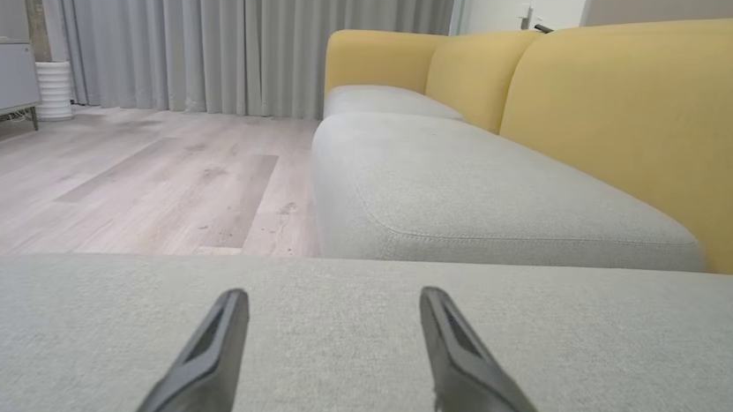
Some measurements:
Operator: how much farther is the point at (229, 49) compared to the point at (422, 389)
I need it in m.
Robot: about 3.24 meters
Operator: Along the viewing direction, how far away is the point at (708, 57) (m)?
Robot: about 0.82 meters
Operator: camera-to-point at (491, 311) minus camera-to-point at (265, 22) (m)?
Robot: about -3.12 meters
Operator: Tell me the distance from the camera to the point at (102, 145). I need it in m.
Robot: about 2.27 meters
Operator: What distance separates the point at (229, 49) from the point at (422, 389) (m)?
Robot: about 3.67 meters
